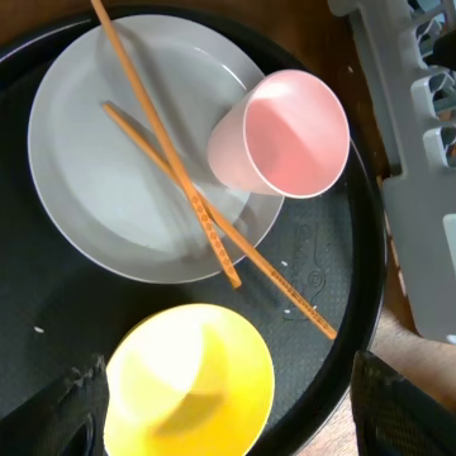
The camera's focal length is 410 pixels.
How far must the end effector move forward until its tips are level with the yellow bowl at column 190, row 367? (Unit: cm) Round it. 16 cm
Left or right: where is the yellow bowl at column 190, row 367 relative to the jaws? left
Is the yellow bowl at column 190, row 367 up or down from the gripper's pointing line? down
